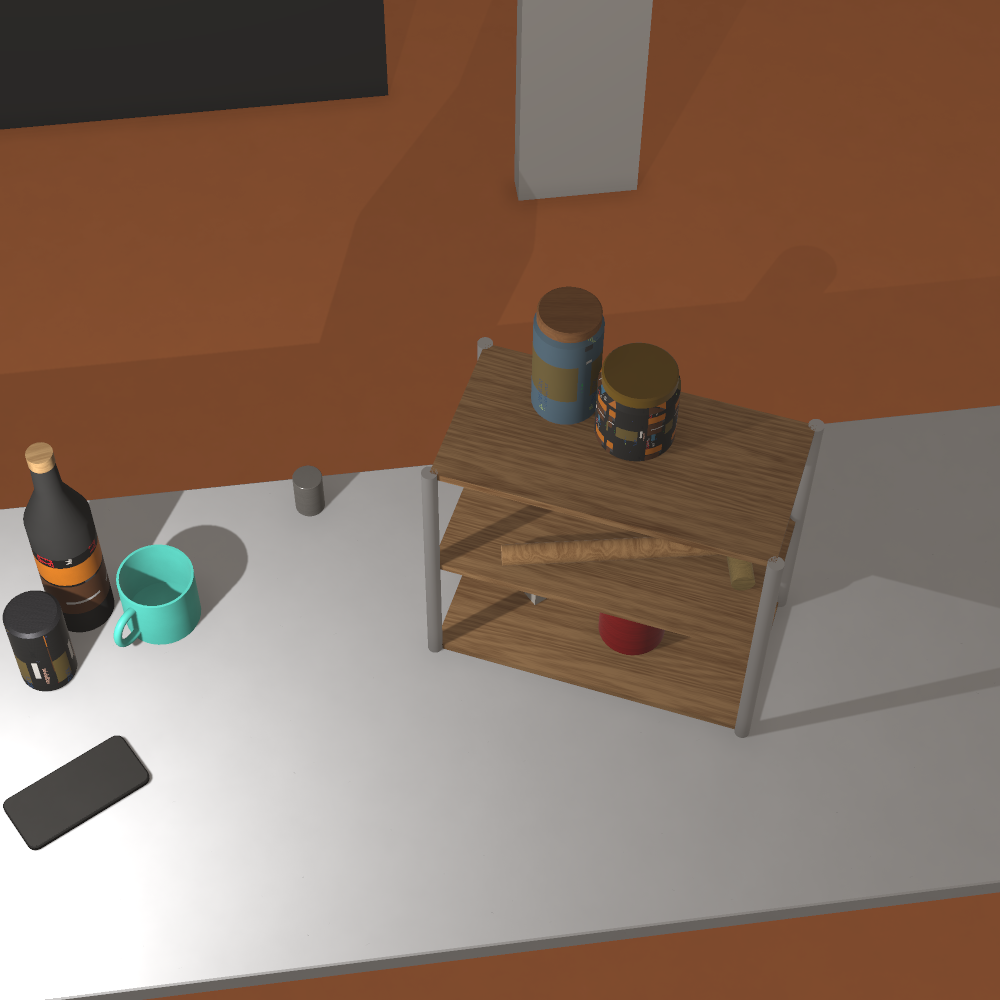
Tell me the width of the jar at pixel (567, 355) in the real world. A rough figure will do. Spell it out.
Seven centimetres
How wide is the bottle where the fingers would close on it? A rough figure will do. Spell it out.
Seven centimetres
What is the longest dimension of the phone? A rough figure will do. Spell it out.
Sixteen centimetres
